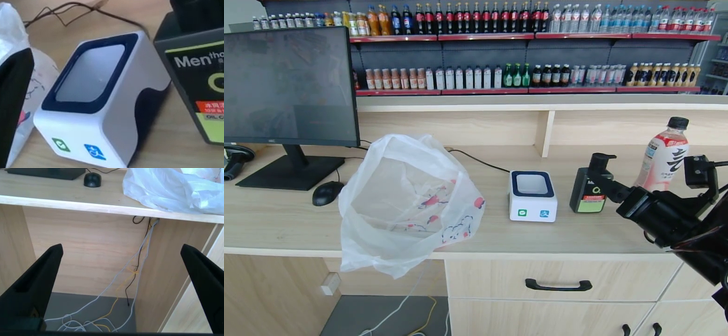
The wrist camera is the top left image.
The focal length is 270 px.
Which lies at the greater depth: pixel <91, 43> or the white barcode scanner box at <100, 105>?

pixel <91, 43>

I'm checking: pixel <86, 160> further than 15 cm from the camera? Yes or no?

yes

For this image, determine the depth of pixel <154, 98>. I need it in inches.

9.8 in

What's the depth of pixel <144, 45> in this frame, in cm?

24.3 cm

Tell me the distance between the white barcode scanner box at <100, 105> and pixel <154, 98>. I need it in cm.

6.0 cm

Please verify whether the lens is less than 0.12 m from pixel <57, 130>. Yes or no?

no

